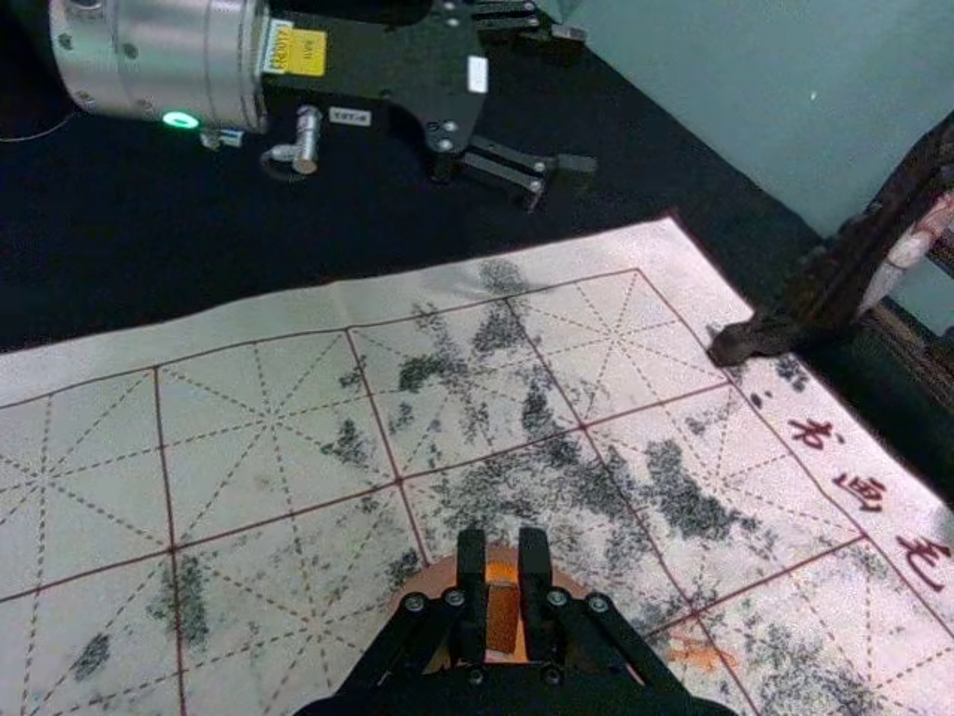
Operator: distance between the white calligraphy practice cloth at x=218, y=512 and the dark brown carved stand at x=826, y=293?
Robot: The actual distance between the white calligraphy practice cloth at x=218, y=512 and the dark brown carved stand at x=826, y=293 is close to 32 cm.
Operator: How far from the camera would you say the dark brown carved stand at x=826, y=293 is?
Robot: The distance between the camera and the dark brown carved stand at x=826, y=293 comes out to 31 cm.
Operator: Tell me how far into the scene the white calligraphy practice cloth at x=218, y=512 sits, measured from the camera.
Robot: In camera coordinates, the white calligraphy practice cloth at x=218, y=512 has a depth of 25 cm.
